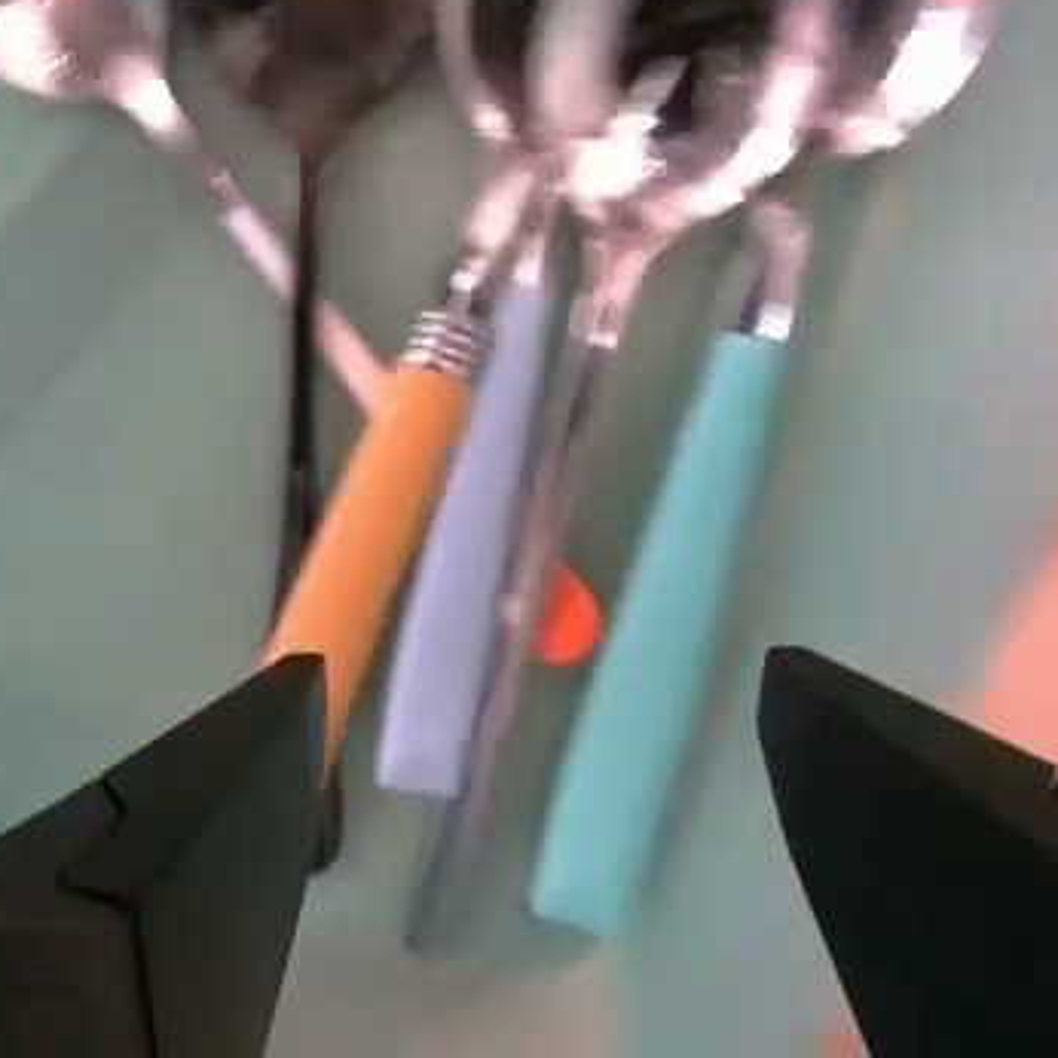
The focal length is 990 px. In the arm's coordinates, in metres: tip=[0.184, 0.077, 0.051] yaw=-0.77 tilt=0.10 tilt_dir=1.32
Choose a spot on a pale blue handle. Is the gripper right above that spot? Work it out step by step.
Pale blue handle: at (652, 671)
Where the gripper would land: (532, 534)
Gap right in the image ≈ 0.021 m
Gap up in the image ≈ -0.023 m
Image right, in the arm's axes = (cos(yaw), sin(yaw)) = (cos(-0.77), sin(-0.77)) = (0.718, -0.696)
Image up, in the arm's axes = (-sin(yaw), cos(yaw)) = (0.696, 0.718)
Move = gap right * image right + gap up * image up = 0.021 * (0.718, -0.696) + (-0.023) * (0.696, 0.718) = (-0.001, -0.031) m
Goal = tip + move = (0.184, 0.077) + (-0.001, -0.031) = (0.183, 0.046) m
Distance to move = sqrt((-0.001)^2 + (-0.031)^2) = 0.031 m
Lined up (within 0.02 m)? 0.031 >= 0.02, so no
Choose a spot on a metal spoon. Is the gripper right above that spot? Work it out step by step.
Metal spoon: at (918, 44)
Where the gripper would land: (532, 534)
Gap right in the image ≈ 0.058 m
Gap up in the image ≈ 0.078 m
Image right, in the arm's axes = (cos(yaw), sin(yaw)) = (cos(-0.77), sin(-0.77)) = (0.718, -0.696)
Image up, in the arm's axes = (-sin(yaw), cos(yaw)) = (0.696, 0.718)
Move = gap right * image right + gap up * image up = 0.058 * (0.718, -0.696) + 0.078 * (0.696, 0.718) = (0.096, 0.016) m
Goal = tip + move = (0.184, 0.077) + (0.096, 0.016) = (0.280, 0.093) m
Distance to move = sqrt(0.096^2 + 0.016^2) = 0.097 m
Lined up (within 0.02 m)? 0.097 >= 0.02, so no
